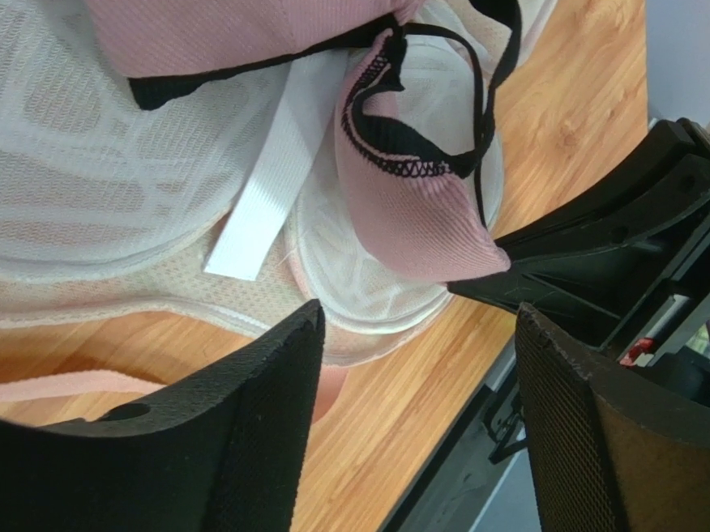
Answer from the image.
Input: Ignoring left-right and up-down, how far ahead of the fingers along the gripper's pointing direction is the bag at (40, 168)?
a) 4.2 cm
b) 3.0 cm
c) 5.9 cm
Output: a)
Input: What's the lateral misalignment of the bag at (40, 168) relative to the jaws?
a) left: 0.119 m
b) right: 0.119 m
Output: a)
